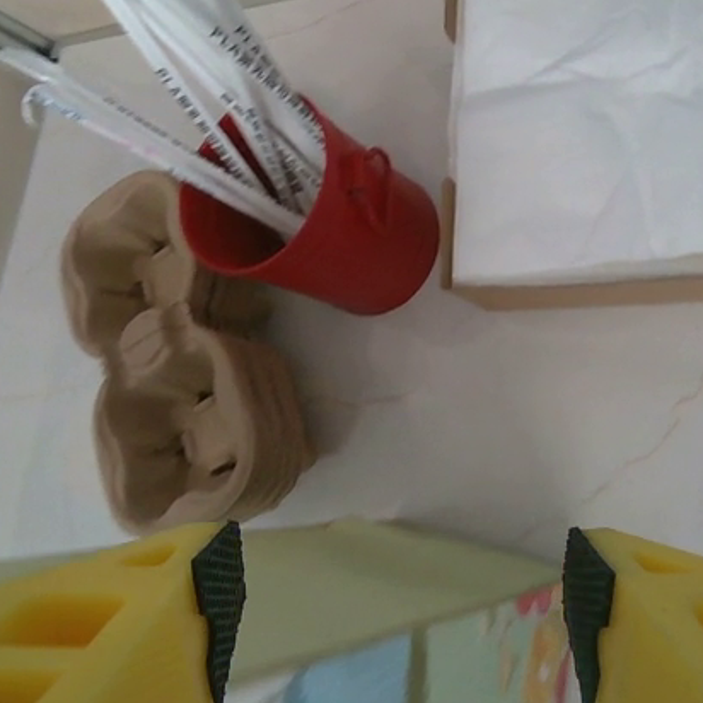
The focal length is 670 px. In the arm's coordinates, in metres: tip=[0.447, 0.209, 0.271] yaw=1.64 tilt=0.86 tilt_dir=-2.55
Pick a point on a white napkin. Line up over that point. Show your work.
White napkin: pixel (698, 87)
Spot straight below the gripper: (677, 508)
Offset right in the image: about 0.032 m
Offset up in the image: about 0.180 m
Image right, in the arm's axes = (cos(yaw), sin(yaw)) = (cos(1.64), sin(1.64)) = (-0.069, 0.998)
Image up, in the arm's axes = (-sin(yaw), cos(yaw)) = (-0.998, -0.069)
Move = offset right * image right + offset up * image up = 0.032 * (-0.069, 0.998) + 0.180 * (-0.998, -0.069) = (-0.182, 0.020) m
New position = tip + move = (0.447, 0.209) + (-0.182, 0.020) = (0.265, 0.229) m
Length of the move = sqrt((-0.182)^2 + 0.020^2) = 0.183 m
Already lined up (within 0.02 m)? 0.183 >= 0.02, so no
